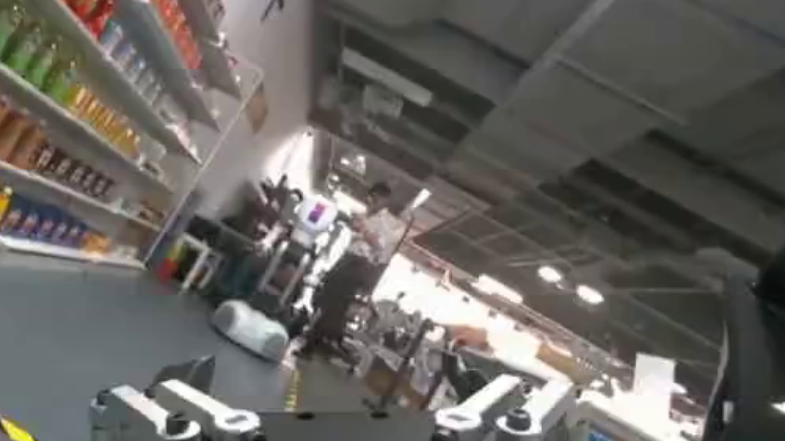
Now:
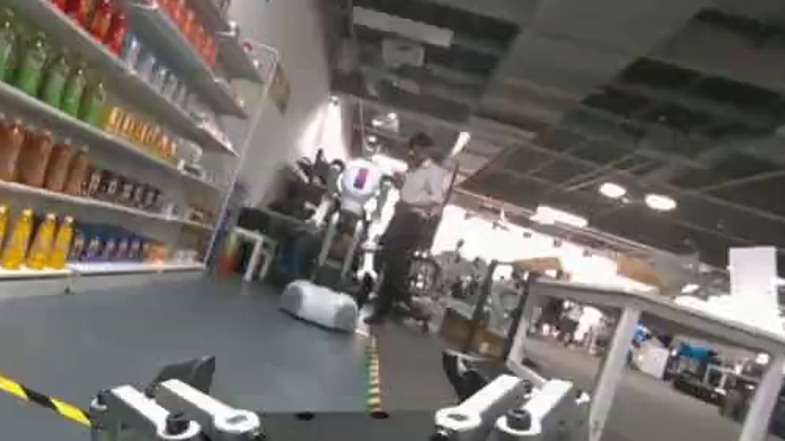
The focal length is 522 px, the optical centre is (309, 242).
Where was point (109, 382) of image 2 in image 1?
[6, 369]
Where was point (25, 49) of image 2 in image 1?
out of view
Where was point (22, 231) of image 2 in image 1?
out of view
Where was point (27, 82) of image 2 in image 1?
out of view
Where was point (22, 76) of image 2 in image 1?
out of view
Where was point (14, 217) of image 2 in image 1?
out of view
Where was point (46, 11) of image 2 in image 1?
out of view
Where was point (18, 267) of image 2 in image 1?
out of view
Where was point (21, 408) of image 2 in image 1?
out of view
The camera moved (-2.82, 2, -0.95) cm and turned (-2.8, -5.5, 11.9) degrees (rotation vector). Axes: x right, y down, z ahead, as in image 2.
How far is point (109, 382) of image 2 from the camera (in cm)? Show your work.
Match in image 1: (6, 369)
Lens distortion: small
Without the rotation = (6, 369) rotated by (2.8, 5.5, -11.9) degrees = (100, 388)
Parallax in x = 100 - 109 = -9 px, too small to triangulate
Estimated depth: about 161.4 cm
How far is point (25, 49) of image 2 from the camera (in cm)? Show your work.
Match in image 1: out of view, so can't triangulate
Estimated depth: about 185.2 cm
